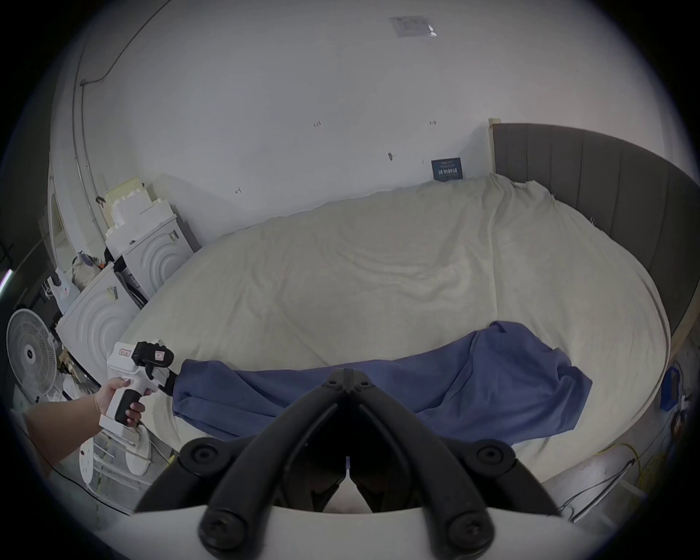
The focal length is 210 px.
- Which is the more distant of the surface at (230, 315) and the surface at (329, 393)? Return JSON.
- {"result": "surface at (230, 315)"}
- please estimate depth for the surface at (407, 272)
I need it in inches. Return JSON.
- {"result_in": 16.7}
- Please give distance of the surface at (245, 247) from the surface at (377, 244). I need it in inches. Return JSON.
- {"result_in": 25.8}
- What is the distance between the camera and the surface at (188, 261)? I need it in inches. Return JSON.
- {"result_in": 42.8}
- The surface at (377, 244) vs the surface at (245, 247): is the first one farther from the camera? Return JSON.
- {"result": false}
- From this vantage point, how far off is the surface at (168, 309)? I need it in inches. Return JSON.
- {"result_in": 24.8}
